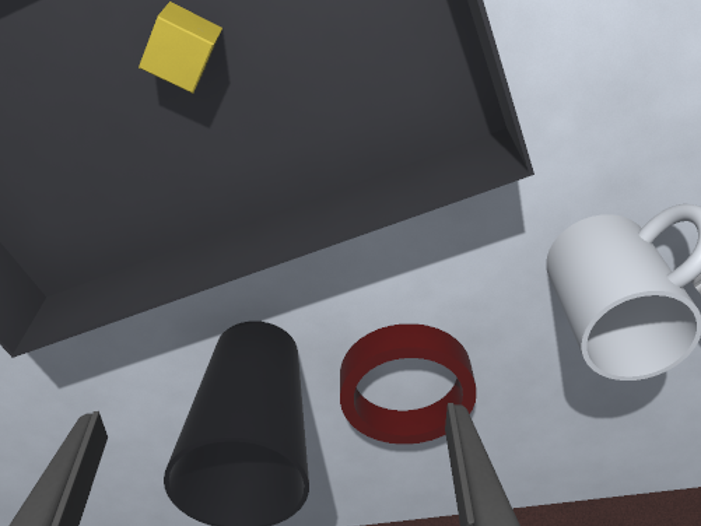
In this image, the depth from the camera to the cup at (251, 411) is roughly 38.6 centimeters.
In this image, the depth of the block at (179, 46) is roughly 32.4 centimeters.
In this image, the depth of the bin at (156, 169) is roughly 39.4 centimeters.
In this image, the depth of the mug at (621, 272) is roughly 37.2 centimeters.
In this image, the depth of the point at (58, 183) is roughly 39.8 centimeters.
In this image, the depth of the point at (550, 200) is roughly 41.2 centimeters.
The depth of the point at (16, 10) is 34.1 centimeters.
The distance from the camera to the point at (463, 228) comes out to 42.3 centimeters.
